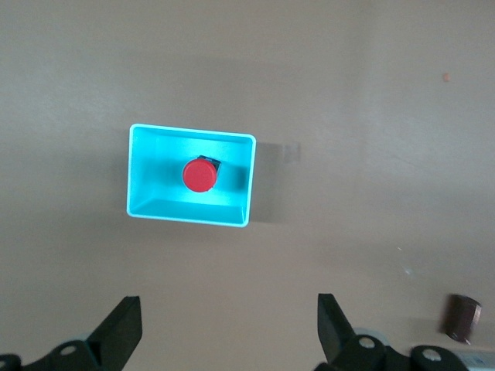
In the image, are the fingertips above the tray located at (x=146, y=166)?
No.
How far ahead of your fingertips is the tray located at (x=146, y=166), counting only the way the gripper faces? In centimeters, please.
22.4 centimetres.
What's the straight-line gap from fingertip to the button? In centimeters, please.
19.2 centimetres.
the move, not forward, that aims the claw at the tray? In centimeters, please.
Left by 12.2 centimetres and up by 7.1 centimetres.
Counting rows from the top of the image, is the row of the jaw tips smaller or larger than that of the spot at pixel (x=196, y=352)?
Smaller.
